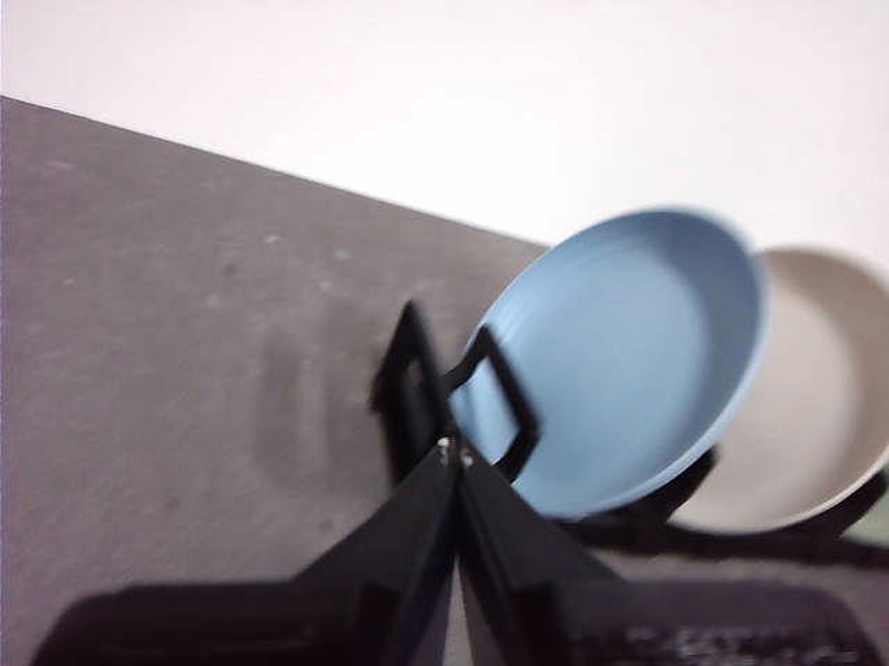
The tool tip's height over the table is 158 millimetres.
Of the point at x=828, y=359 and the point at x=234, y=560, the point at x=234, y=560 is lower.
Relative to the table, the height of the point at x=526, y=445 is 62 millimetres.
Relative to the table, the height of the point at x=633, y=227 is 157 millimetres.
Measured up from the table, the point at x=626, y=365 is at 92 millimetres.
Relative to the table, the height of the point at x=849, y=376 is 132 millimetres.
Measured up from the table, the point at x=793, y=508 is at 73 millimetres.
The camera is 238 millimetres above the table.
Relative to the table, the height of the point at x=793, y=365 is 117 millimetres.
